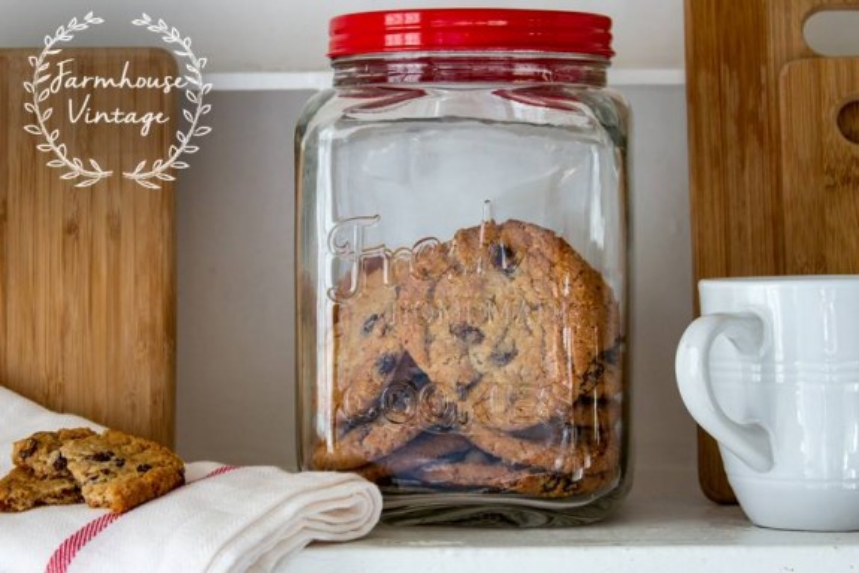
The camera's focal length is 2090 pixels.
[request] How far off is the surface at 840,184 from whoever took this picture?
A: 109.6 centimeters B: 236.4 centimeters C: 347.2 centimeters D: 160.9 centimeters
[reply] A: 109.6 centimeters
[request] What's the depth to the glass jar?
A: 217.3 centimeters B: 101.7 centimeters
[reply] B: 101.7 centimeters
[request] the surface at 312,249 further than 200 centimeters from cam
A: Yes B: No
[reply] B: No
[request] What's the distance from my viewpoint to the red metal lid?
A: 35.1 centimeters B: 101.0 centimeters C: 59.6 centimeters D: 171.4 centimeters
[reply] B: 101.0 centimeters
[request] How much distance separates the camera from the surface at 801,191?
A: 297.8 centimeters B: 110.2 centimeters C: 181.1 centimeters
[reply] B: 110.2 centimeters
